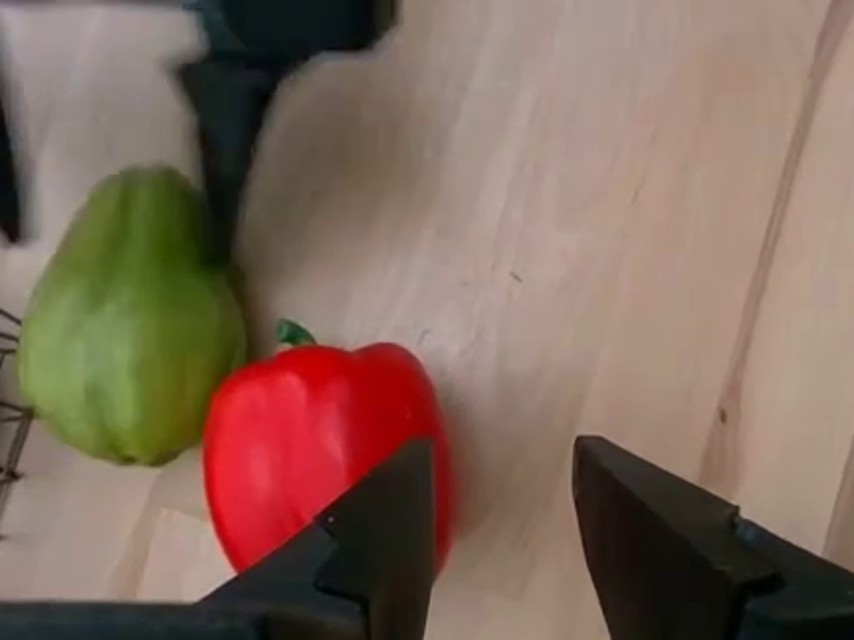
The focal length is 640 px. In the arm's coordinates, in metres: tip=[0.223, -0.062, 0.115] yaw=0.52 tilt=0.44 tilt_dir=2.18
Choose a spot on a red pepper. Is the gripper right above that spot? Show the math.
Red pepper: pixel (321, 446)
Going straight down, the gripper lands at: (485, 446)
Offset right in the picture ~ -0.046 m
Offset up in the picture ~ 0.002 m
Picture right, in the arm's axes = (cos(yaw), sin(yaw)) = (cos(0.52), sin(0.52)) = (0.868, 0.497)
Picture up, in the arm's axes = (-sin(yaw), cos(yaw)) = (-0.497, 0.868)
Move = offset right * picture right + offset up * picture up = -0.046 * (0.868, 0.497) + 0.002 * (-0.497, 0.868) = (-0.041, -0.021) m
New position = tip + move = (0.223, -0.062) + (-0.041, -0.021) = (0.182, -0.083) m
Distance to move = sqrt((-0.041)**2 + (-0.021)**2) = 0.046 m
Lined up (within 0.02 m)? 0.046 >= 0.02, so no
